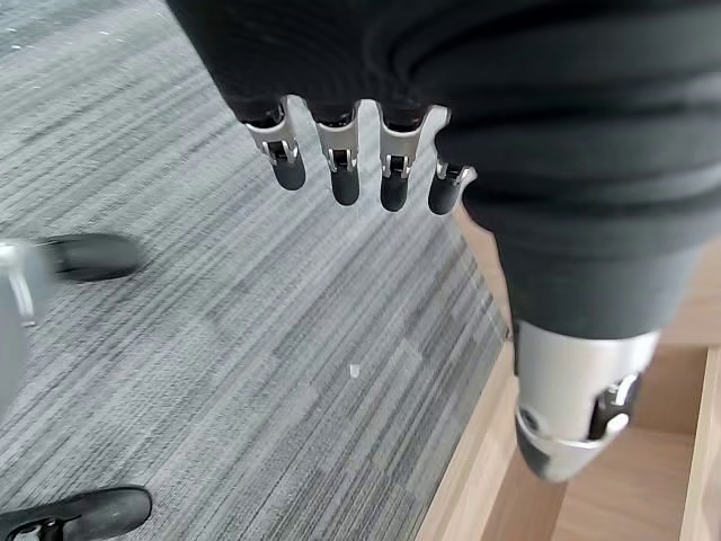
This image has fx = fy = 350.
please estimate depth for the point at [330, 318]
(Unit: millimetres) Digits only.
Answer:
712
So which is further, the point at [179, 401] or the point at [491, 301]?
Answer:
point at [491, 301]
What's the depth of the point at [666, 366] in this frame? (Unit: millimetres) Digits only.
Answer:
697
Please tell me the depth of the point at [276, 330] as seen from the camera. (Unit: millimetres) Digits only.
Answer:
651
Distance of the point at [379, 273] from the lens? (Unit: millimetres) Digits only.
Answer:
791
